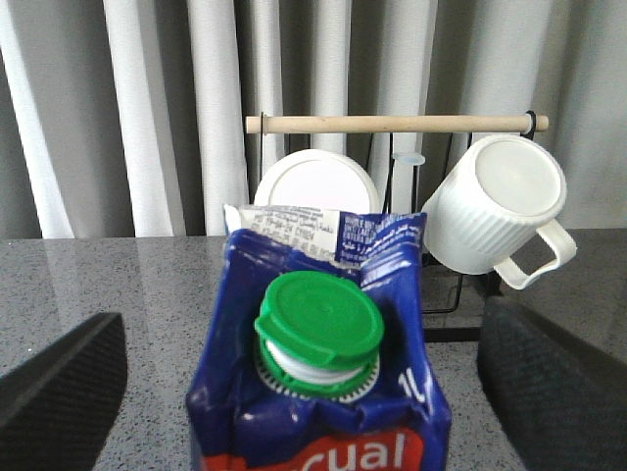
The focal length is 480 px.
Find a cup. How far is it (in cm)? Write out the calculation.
Location: (502, 195)
Edges: (451, 172), (564, 263)
Size in the image = sqrt((564 - 451)^2 + (263 - 172)^2) = 145 px
Real size: about 10.0 cm
Depth = focal length * real size / size in the image = 480 * 10.0 / 145 = 33.1 cm
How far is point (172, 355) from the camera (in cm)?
38.7
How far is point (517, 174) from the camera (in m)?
0.348
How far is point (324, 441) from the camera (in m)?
0.110
